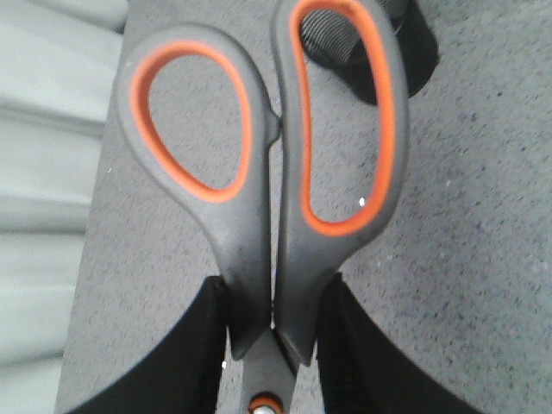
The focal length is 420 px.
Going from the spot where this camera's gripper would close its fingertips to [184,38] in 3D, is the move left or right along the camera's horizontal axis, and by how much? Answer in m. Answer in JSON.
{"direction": "left", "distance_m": 0.023}

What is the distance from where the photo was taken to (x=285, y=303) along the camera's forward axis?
4.51 inches

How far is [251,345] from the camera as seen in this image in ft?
0.385

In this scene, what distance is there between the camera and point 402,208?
1.178ft

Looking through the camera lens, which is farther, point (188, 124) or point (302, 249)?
point (188, 124)

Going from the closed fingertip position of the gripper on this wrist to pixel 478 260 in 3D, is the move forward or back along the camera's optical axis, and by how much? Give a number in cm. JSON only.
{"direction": "forward", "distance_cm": 20.7}

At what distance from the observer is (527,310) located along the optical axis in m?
0.302

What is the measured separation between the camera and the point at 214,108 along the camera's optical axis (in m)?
0.491

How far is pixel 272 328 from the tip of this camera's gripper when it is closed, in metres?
0.007

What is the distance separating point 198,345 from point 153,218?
17.85 inches

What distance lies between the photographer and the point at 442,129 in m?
0.353

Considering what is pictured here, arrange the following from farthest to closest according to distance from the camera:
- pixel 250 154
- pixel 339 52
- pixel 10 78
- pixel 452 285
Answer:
pixel 10 78 → pixel 339 52 → pixel 452 285 → pixel 250 154

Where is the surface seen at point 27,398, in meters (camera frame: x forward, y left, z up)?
(0.520, 0.303, -0.253)

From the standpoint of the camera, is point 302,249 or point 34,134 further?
point 34,134

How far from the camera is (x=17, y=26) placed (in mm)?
484

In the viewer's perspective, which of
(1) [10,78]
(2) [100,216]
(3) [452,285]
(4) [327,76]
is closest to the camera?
(3) [452,285]

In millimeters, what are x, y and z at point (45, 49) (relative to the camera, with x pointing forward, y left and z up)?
(514, 277, 168)

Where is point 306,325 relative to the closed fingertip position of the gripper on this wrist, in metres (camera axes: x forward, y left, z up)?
(0.000, -0.009, -0.004)

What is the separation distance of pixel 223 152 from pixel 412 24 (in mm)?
243

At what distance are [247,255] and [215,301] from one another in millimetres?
19

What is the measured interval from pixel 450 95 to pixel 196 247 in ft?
0.974

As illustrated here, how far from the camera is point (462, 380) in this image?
1.036 ft

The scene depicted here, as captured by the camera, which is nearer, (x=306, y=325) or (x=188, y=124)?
(x=306, y=325)

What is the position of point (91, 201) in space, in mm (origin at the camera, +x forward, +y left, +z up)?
(581, 251, -16)

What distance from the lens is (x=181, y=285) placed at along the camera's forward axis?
473 millimetres

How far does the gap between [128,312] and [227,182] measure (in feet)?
0.660
